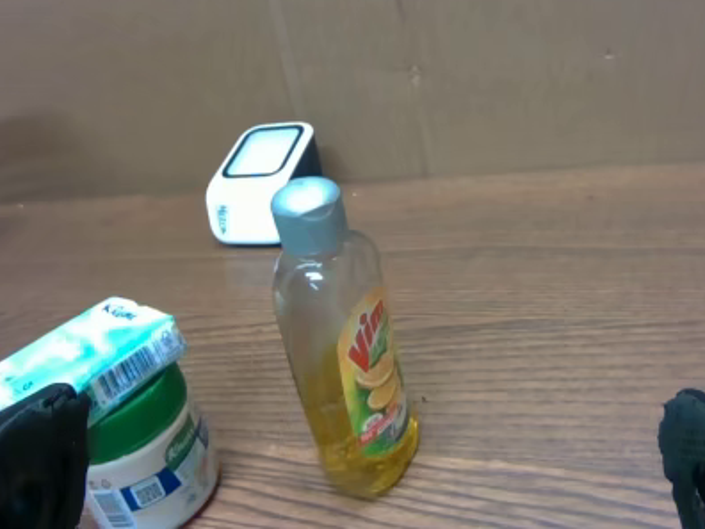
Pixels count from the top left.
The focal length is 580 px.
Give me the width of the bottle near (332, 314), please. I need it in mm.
About 49mm.

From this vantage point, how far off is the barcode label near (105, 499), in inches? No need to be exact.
Close to 11in.

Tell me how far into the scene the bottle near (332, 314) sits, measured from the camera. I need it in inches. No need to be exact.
Looks like 10in.

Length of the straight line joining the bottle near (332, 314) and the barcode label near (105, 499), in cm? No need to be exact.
Close to 15cm.

